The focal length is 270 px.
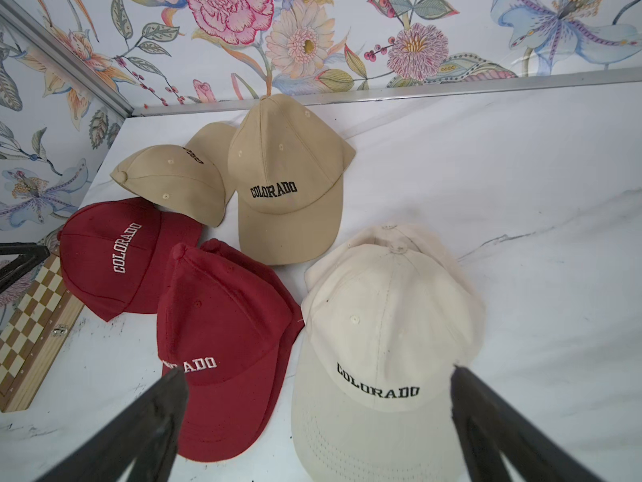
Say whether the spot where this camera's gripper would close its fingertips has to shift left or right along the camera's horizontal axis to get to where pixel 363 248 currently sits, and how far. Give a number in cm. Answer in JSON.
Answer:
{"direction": "right", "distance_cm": 4.1}

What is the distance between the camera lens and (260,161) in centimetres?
35.5

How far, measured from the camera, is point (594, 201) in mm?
312

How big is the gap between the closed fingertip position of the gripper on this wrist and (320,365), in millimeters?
223

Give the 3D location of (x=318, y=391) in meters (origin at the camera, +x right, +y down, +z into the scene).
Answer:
(-0.002, 0.150, 0.296)

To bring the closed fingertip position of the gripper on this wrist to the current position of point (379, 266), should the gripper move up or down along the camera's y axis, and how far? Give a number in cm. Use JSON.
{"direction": "up", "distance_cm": 2.7}

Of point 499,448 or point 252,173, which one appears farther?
point 252,173

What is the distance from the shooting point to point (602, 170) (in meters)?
0.319

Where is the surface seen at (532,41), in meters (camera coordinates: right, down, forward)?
(0.304, -0.267, 0.380)

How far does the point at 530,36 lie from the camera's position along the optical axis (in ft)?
1.230

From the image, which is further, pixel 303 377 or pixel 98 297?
pixel 98 297

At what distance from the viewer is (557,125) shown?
35.1 cm

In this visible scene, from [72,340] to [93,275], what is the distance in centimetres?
16.1

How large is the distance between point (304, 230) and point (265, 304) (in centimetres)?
12.2

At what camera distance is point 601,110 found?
1.121 ft

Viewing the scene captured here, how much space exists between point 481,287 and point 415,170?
170 mm

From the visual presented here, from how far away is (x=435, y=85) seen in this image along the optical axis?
1.443 feet

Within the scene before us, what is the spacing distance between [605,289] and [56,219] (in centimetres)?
96.1

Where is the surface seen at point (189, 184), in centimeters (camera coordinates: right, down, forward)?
(-20.1, -8.2, 40.9)

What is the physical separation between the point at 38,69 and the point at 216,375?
2.338ft

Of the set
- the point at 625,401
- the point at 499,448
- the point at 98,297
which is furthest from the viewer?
the point at 98,297

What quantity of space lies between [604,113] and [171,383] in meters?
0.517

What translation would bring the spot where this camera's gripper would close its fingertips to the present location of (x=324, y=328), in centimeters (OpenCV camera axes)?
(0.3, 3.3, 17.4)

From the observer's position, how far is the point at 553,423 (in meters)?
0.262

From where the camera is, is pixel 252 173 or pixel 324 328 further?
pixel 252 173

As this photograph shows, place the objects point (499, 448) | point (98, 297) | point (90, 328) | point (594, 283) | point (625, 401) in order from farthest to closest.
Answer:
point (90, 328)
point (98, 297)
point (594, 283)
point (625, 401)
point (499, 448)

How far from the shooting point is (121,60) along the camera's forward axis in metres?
0.559
